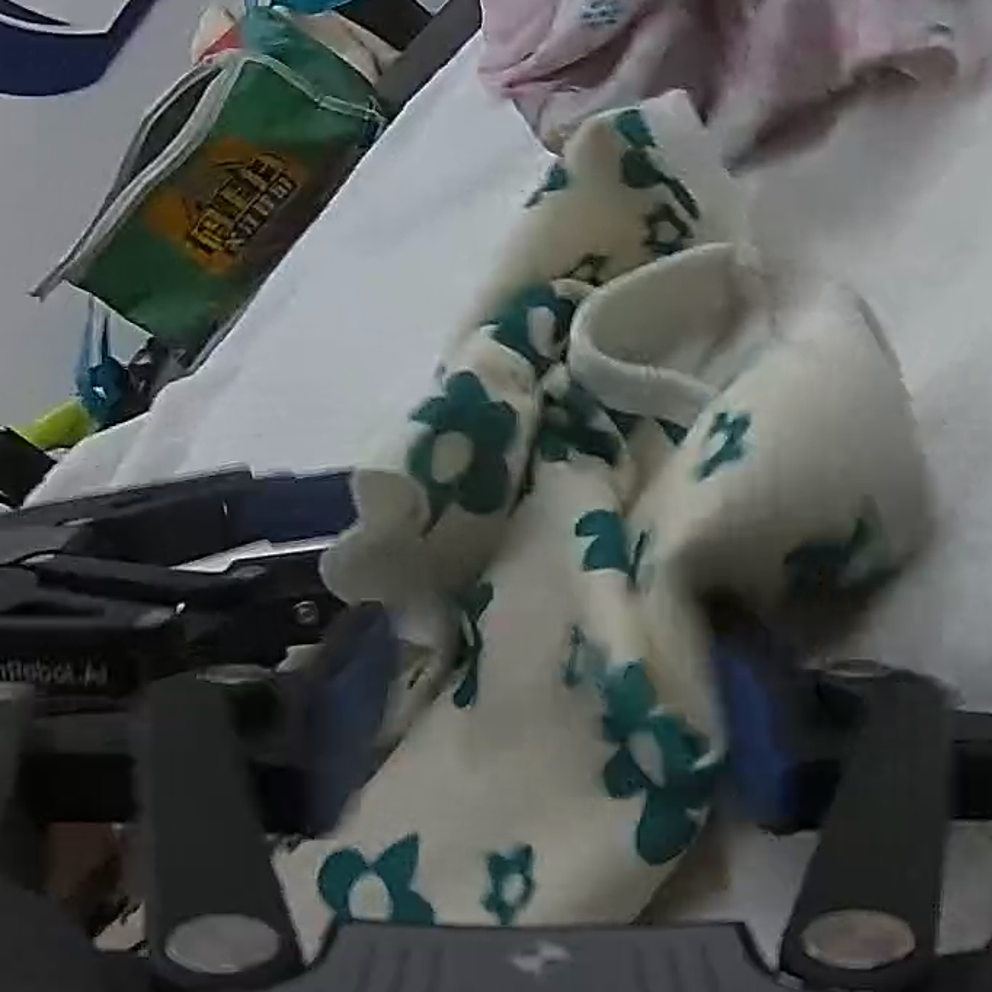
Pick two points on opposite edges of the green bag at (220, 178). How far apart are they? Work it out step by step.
Real size ≈ 29.2 cm
Edges: (118, 312), (322, 45)
Apparent size = sqrt((322 - 118)^2 + (312 - 45)^2) = 336 px
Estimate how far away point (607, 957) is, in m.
0.06
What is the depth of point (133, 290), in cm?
89.0
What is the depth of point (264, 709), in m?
0.09
